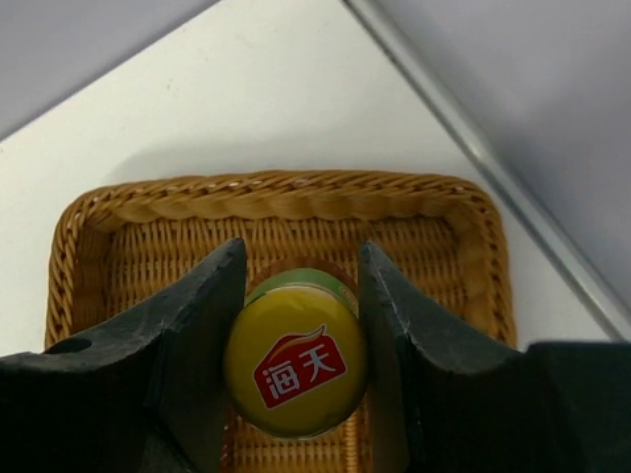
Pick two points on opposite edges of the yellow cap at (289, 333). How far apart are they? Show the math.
Real span: about 3.9 cm
Edges: (280, 273), (307, 436)
Span in pixels = sqrt((307 - 280)^2 + (436 - 273)^2) = 165 px
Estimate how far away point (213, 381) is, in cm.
10.4
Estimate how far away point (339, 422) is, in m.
0.11
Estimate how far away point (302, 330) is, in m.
0.11
